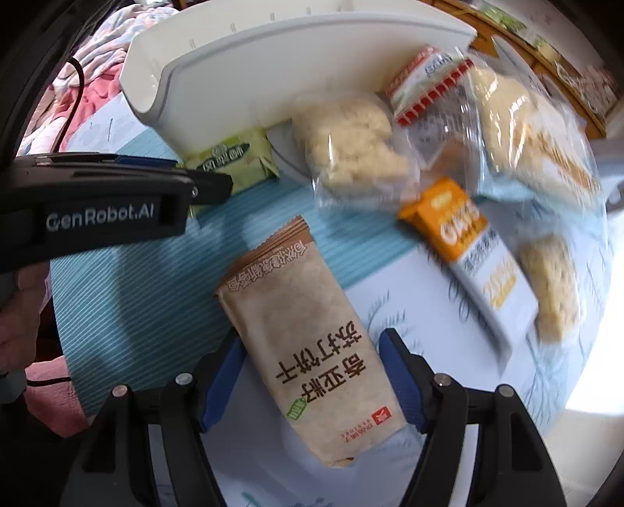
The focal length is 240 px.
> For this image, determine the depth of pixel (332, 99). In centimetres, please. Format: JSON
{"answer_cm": 13.3}
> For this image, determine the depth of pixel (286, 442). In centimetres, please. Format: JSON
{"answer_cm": 11.1}
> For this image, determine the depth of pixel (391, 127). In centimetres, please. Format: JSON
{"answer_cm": 13.6}
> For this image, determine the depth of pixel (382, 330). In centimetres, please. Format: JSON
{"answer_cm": 12.7}
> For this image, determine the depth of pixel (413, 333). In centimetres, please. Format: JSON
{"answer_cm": 12.6}
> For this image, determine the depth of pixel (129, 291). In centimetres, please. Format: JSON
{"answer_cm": 13.2}
